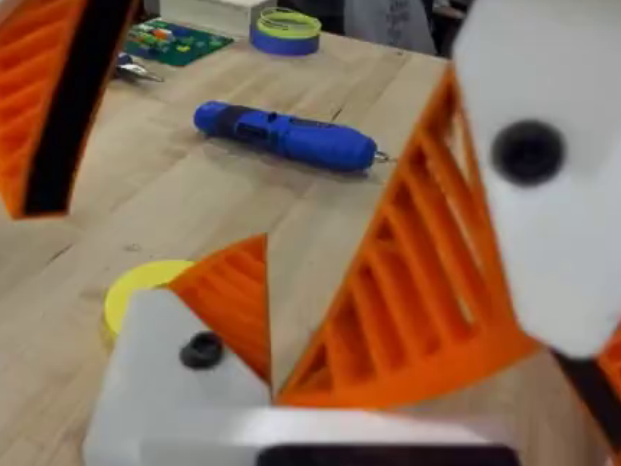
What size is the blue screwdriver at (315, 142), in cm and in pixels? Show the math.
Real span: about 22.7 cm
Opposite edges: (194, 116), (388, 159)
Apparent span = sqrt((388 - 194)^2 + (159 - 116)^2) = 199 px
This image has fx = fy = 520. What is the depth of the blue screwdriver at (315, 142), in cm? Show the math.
Depth = focal length * real span / apparent span = 520 * 22.7 / 199 = 59.3 cm
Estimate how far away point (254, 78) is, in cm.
76.6
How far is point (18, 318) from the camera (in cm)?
36.5
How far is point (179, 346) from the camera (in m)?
0.110
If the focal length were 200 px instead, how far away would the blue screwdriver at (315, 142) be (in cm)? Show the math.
Depth = focal length * real span / apparent span = 200 * 22.7 / 199 = 22.8 cm
